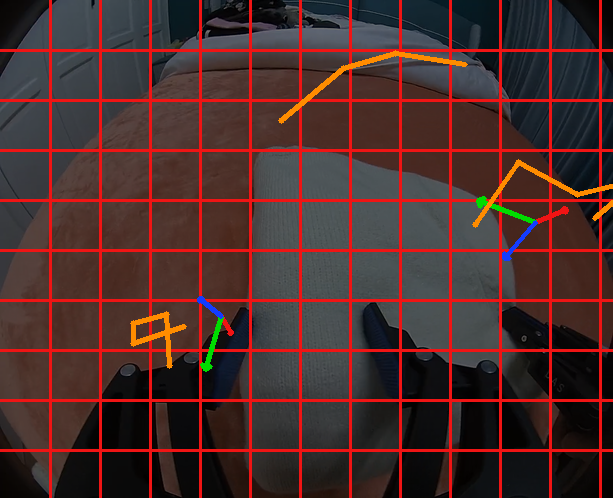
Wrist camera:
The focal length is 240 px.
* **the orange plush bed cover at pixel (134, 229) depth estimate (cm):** 21
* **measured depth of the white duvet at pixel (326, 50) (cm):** 57
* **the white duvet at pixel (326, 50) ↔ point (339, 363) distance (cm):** 87
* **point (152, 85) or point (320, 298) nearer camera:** point (320, 298)
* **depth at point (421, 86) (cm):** 71
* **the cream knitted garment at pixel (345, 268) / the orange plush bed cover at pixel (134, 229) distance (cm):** 23
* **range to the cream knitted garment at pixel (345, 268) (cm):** 13
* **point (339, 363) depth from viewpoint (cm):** 10
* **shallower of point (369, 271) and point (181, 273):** point (369, 271)
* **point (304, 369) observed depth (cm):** 10
